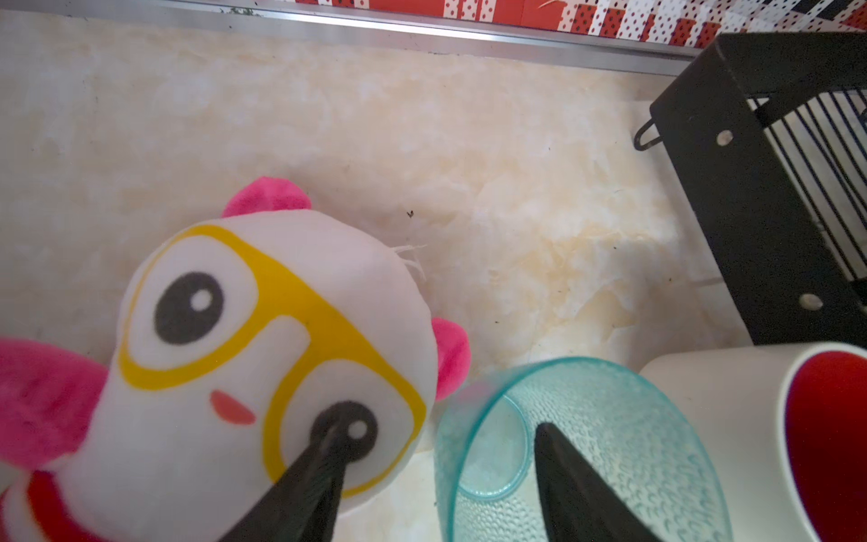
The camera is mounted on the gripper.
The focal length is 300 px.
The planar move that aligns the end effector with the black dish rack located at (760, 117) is 7.2 inches to the right and 3.2 inches up.
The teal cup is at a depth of 4.2 inches.
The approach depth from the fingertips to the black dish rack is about 5.0 inches.
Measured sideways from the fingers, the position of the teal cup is 2.4 inches to the right.
